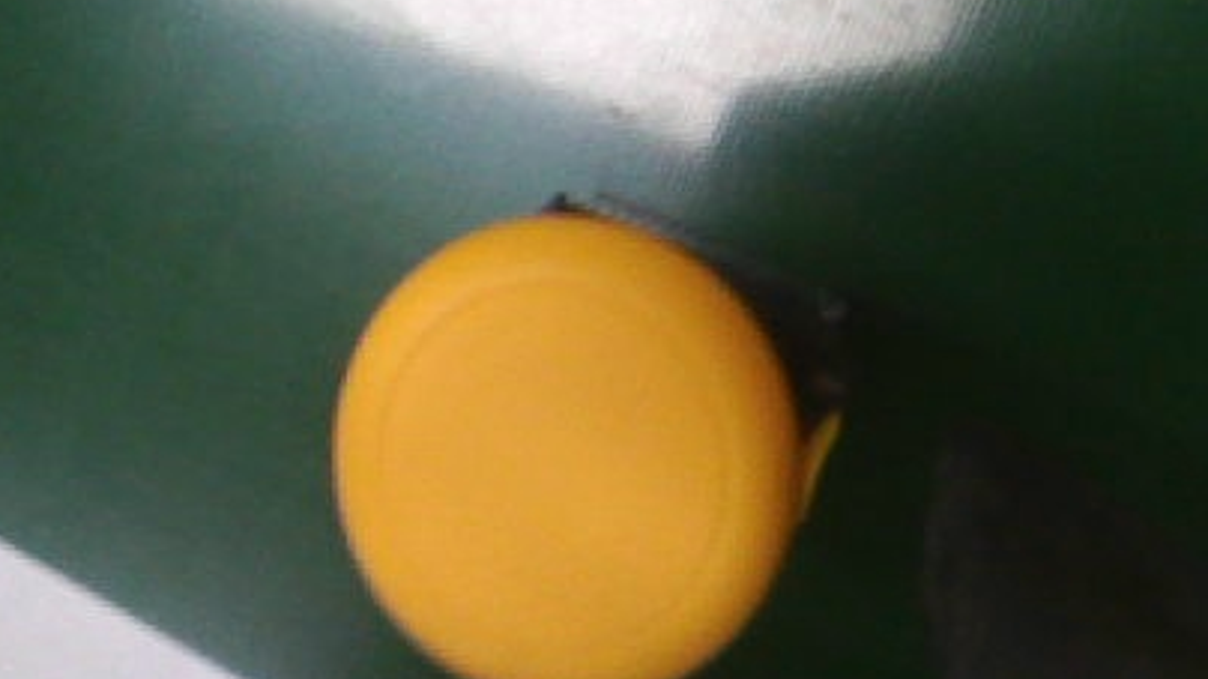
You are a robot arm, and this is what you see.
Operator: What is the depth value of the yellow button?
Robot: 119 mm
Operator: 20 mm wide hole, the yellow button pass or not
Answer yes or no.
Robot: no
